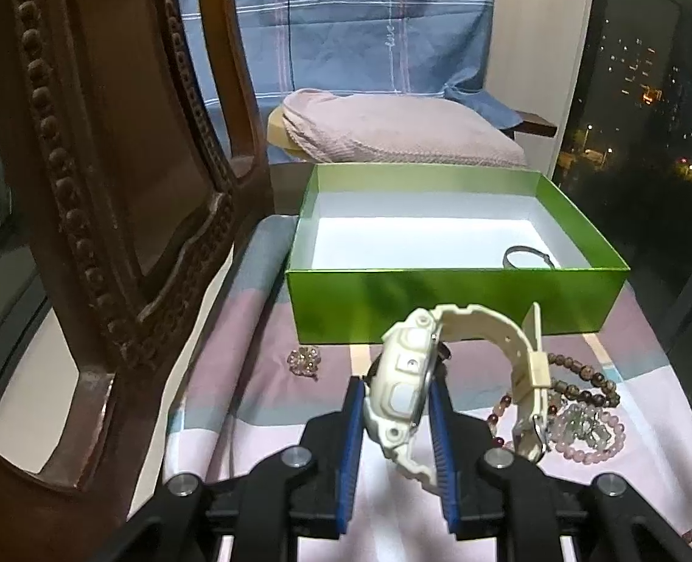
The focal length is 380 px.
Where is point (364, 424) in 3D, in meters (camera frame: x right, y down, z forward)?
(0.005, 0.043, 0.106)

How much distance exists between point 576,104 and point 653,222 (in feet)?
1.758

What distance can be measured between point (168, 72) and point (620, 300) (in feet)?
1.489

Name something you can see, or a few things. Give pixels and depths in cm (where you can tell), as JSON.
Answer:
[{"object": "green box", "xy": [457, 297]}, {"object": "cream watch", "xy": [479, 325], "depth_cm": 13.9}, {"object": "metal bangle", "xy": [526, 256]}]

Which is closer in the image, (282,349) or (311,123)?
(282,349)

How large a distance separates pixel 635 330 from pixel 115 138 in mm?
439

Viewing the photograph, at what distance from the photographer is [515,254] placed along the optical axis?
0.381m

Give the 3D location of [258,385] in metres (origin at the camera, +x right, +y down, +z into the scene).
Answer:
(-0.064, 0.075, 0.259)

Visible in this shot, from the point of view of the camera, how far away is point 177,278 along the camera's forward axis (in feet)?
0.707

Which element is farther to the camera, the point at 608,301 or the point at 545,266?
the point at 545,266

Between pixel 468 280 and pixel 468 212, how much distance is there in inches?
8.32

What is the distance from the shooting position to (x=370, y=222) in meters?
0.436

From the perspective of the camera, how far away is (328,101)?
62.2 centimetres

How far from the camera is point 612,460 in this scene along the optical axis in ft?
0.618

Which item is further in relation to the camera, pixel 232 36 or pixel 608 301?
pixel 232 36

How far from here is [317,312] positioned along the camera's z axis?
0.893ft

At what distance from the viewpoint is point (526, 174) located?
0.401 meters

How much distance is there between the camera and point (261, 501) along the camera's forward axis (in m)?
0.065
